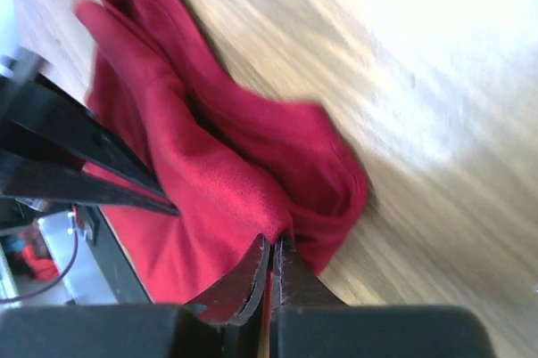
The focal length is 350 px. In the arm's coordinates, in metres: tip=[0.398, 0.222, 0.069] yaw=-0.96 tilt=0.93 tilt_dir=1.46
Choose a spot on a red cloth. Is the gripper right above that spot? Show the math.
Red cloth: pixel (248, 164)
Spot straight below the gripper: (307, 224)
Error right in the image ≈ -0.036 m
Error up in the image ≈ 0.023 m
Image right, in the arm's axes = (cos(yaw), sin(yaw)) = (cos(-0.96), sin(-0.96)) = (0.574, -0.819)
Image up, in the arm's axes = (-sin(yaw), cos(yaw)) = (0.819, 0.574)
Move = error right × image right + error up × image up = -0.036 × (0.574, -0.819) + 0.023 × (0.819, 0.574) = (-0.002, 0.043) m
New position = tip + move = (0.398, 0.222) + (-0.002, 0.043) = (0.396, 0.265) m
Distance to move = √((-0.002)² + 0.043²) = 0.043 m
Lined up (within 0.02 m)? 0.043 ≥ 0.02, so no
